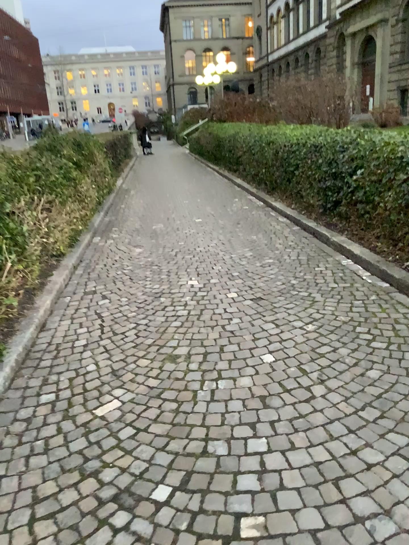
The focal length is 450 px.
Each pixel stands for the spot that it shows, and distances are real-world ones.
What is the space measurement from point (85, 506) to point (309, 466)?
3.14ft

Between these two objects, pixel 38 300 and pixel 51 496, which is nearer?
pixel 51 496

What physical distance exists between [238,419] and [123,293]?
7.42 feet

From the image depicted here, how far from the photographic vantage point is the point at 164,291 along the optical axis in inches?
167

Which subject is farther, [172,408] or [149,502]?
[172,408]

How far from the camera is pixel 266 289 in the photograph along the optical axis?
13.3 feet

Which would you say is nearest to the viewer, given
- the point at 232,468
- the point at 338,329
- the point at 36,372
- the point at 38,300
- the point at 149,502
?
the point at 149,502

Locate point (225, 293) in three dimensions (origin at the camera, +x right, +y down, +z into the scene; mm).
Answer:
(200, 246, 4051)

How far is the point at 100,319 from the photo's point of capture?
3.75 meters

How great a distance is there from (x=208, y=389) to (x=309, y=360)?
0.68 m

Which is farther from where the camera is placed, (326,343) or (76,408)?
(326,343)

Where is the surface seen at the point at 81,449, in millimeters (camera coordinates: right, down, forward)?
(-597, 891, 2193)

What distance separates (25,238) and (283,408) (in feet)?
9.33

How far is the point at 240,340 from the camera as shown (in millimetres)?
3156

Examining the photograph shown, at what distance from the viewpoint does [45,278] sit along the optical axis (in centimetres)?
467

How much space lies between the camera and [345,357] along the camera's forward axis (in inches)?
111

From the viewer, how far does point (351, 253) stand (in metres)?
5.00

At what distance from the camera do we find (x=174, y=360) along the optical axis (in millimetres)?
2990

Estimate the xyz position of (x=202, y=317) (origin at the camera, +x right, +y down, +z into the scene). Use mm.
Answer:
(-10, 407, 3615)

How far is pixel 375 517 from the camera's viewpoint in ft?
5.56

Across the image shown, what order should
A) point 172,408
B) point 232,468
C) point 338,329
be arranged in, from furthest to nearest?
point 338,329 > point 172,408 > point 232,468

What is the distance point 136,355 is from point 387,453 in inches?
67.1

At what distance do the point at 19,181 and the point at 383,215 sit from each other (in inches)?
147
